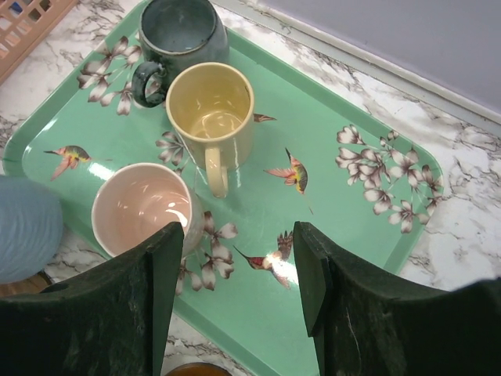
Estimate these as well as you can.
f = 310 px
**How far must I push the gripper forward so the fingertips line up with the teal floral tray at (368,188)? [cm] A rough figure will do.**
Around 15cm.

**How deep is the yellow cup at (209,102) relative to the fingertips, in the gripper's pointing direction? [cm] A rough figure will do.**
Around 22cm.

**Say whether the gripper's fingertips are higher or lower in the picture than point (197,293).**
Higher.

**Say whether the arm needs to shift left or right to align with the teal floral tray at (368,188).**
Right.

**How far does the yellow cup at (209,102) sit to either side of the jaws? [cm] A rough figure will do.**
4cm left.

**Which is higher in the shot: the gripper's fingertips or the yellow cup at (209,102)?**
The yellow cup at (209,102).

